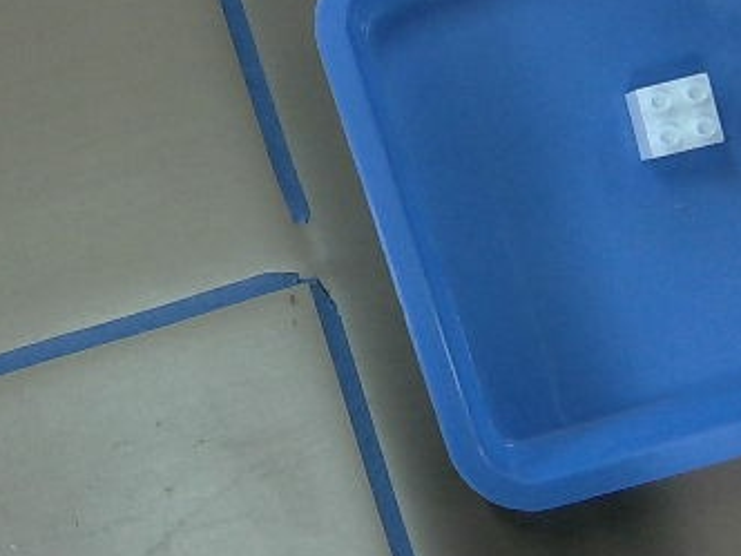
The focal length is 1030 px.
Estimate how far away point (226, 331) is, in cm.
50.9
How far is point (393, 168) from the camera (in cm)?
49.6
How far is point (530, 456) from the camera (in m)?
0.48
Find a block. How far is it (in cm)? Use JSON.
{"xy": [670, 114], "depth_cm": 46.6}
